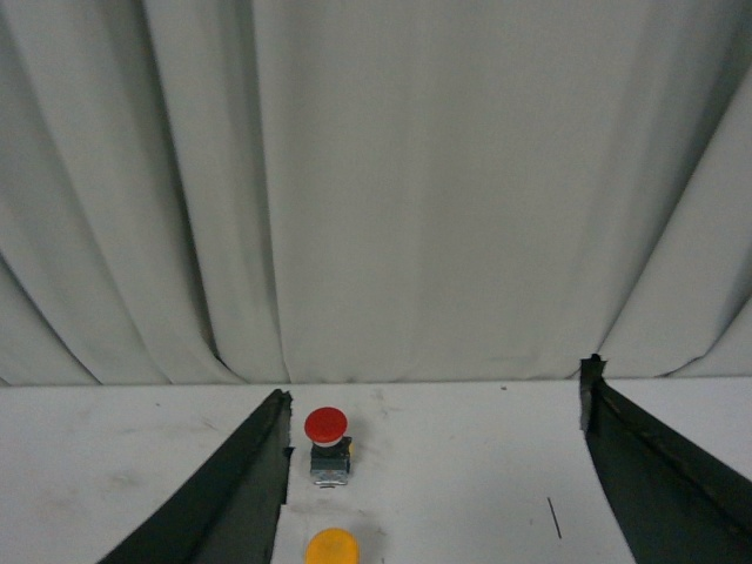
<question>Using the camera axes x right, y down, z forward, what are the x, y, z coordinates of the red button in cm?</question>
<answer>(-4.3, 11.7, 40.6)</answer>
